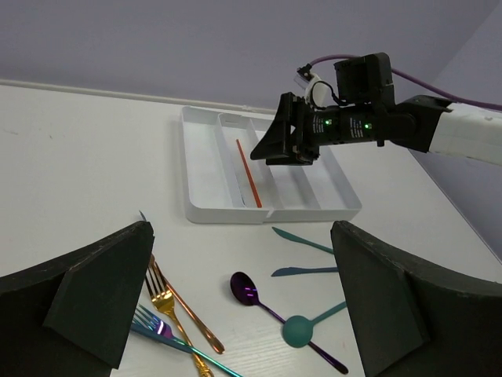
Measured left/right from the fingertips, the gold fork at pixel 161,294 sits 11.7 centimeters left.
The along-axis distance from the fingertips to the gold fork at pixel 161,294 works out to 7.0 centimeters.
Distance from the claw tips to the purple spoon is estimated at 30.9 centimeters.
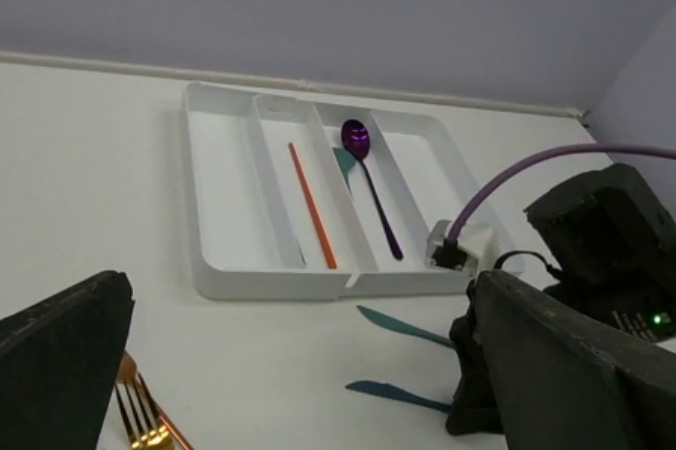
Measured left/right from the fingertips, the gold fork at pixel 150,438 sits 11.6 centimeters left.
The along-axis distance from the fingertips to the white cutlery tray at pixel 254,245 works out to 25.7 centimeters.
